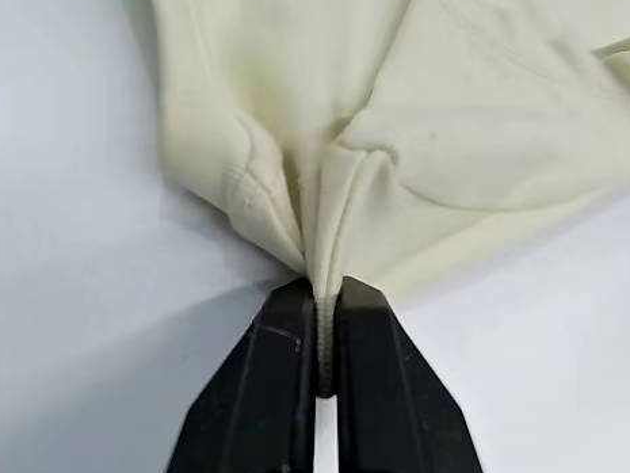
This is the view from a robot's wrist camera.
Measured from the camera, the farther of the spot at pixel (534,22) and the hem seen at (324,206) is the spot at pixel (534,22).
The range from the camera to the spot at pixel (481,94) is 13.9 cm.
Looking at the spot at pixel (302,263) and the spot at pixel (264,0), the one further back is the spot at pixel (264,0).
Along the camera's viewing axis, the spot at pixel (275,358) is 6.6 cm out.
